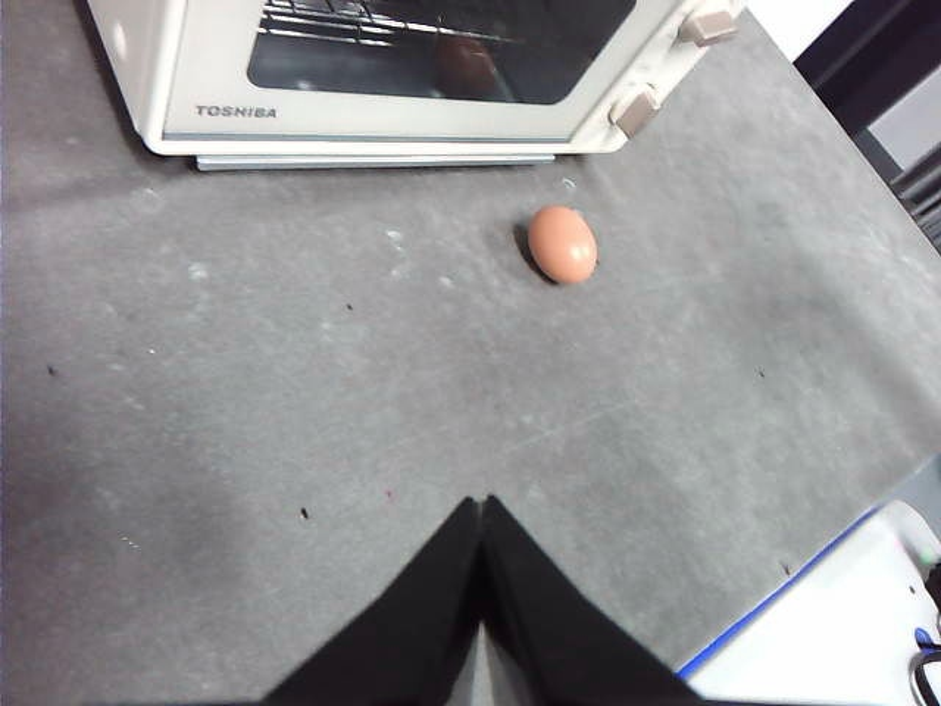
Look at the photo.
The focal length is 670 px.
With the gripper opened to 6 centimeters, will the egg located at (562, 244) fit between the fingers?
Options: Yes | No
Yes
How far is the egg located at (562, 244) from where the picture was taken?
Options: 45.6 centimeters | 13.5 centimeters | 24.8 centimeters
45.6 centimeters
